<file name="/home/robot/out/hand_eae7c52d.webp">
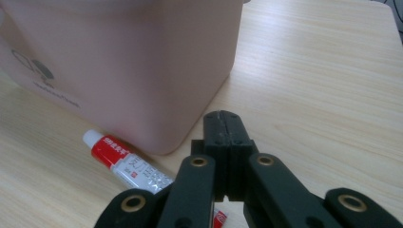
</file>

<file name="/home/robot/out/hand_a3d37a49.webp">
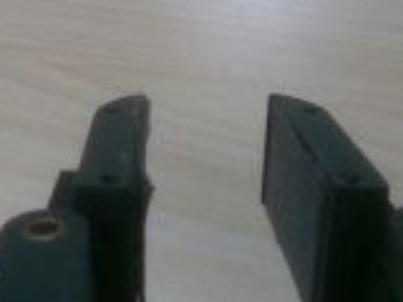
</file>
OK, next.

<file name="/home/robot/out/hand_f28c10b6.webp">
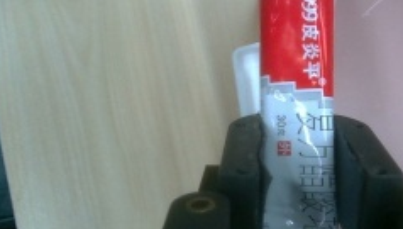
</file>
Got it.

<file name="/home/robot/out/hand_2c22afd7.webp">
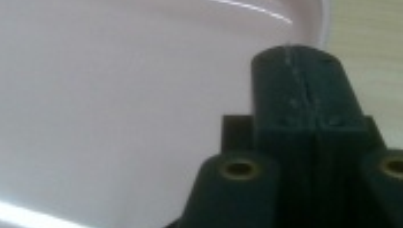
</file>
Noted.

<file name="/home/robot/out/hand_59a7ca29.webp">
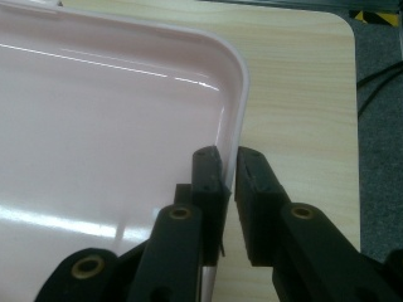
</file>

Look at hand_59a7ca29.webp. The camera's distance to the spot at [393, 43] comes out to 92.8 cm.
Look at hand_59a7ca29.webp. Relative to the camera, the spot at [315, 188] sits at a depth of 20.7 cm.
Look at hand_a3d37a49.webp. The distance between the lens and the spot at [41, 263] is 6.3 cm.
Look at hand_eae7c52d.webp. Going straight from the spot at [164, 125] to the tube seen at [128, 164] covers 3.9 cm.
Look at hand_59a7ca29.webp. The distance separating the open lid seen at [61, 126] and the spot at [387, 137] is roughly 94.7 cm.
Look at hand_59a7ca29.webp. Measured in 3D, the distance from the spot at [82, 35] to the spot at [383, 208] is 90.4 cm.
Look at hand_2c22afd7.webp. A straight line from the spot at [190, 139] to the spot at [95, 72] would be 6.2 cm long.
